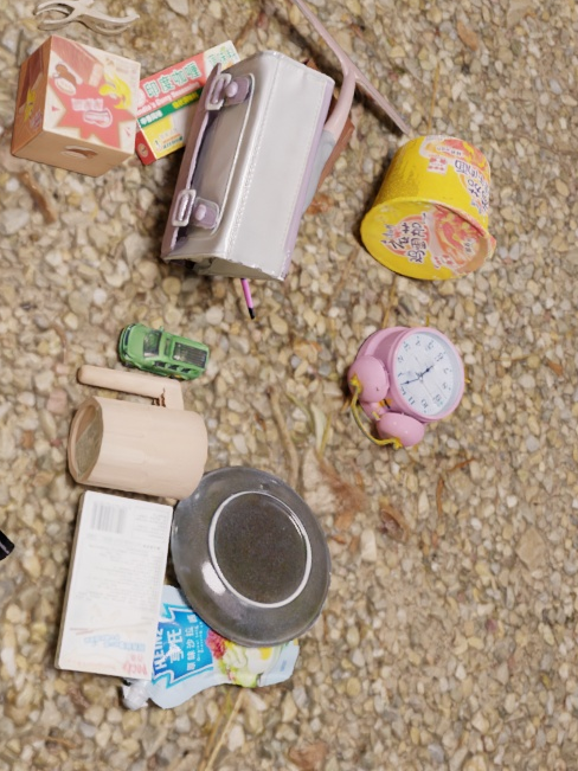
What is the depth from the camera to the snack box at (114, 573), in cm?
97.4
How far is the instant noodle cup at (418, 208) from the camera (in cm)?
119.5
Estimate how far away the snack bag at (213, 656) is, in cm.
102.1
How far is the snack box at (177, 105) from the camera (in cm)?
111.0
